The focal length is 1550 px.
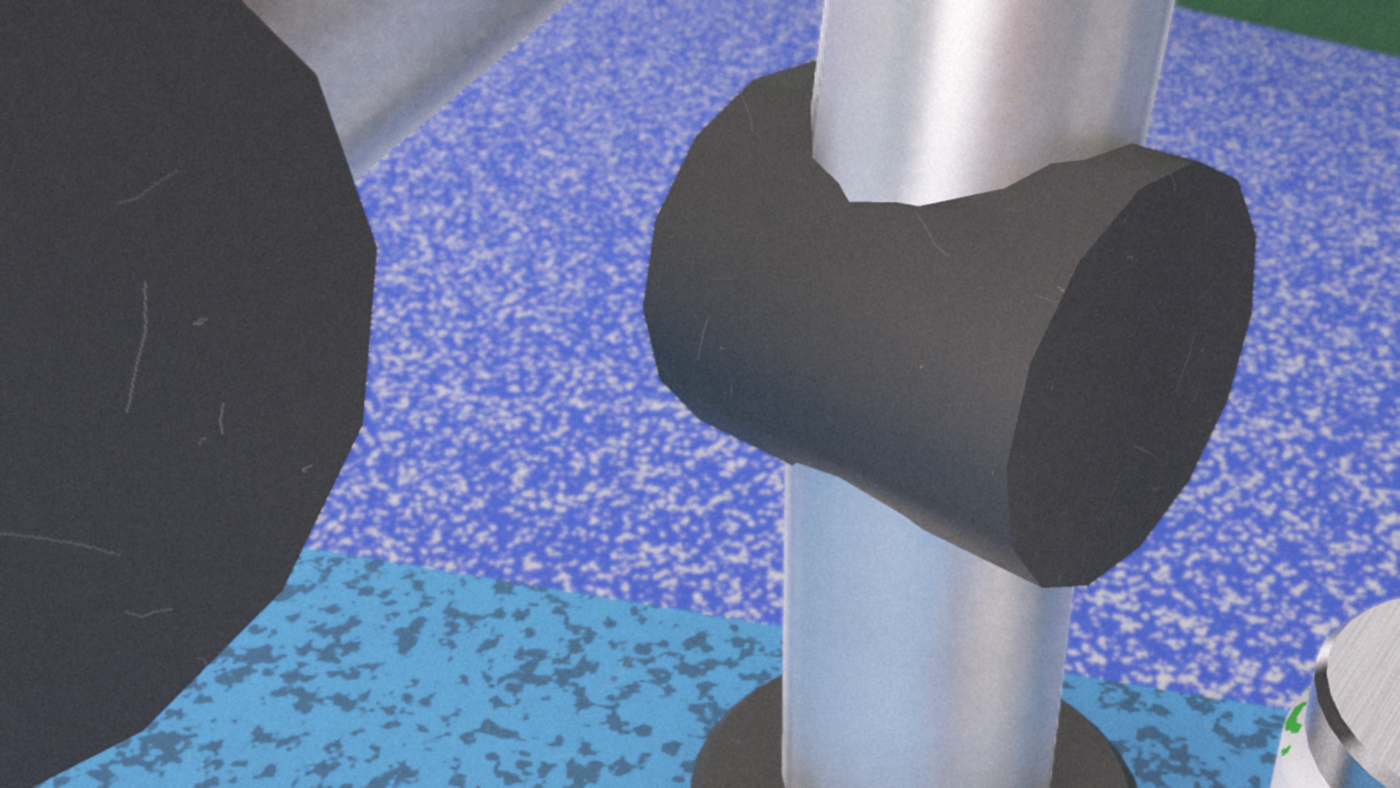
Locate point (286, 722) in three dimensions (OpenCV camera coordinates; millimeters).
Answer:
(-135, 107, 503)

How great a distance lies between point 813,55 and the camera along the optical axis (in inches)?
142.23

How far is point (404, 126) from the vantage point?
0.200 metres

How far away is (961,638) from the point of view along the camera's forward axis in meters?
0.355

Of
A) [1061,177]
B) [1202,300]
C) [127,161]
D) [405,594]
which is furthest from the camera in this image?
[405,594]

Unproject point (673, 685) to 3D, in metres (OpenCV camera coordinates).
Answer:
(-0.009, 0.097, 0.516)

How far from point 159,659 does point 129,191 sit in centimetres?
5.3

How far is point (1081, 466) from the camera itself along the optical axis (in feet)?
1.038

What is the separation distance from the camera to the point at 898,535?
34.4 cm

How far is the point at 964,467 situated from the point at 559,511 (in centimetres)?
164.5

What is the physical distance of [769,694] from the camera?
45.7 centimetres

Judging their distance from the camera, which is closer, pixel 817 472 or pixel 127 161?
pixel 127 161

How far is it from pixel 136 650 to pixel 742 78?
338.7 centimetres

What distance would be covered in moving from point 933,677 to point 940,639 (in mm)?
11

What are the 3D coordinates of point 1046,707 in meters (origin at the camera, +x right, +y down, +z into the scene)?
(0.086, 0.078, 0.383)

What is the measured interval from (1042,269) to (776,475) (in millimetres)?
1706

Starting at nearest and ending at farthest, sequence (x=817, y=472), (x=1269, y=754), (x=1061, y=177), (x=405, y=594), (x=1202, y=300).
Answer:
(x=1061, y=177), (x=1202, y=300), (x=817, y=472), (x=1269, y=754), (x=405, y=594)

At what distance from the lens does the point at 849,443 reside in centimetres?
32.7

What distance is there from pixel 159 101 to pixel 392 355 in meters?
2.201

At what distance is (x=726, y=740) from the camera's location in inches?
17.33

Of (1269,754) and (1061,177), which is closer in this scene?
(1061,177)

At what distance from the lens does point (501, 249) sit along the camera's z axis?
8.694 feet
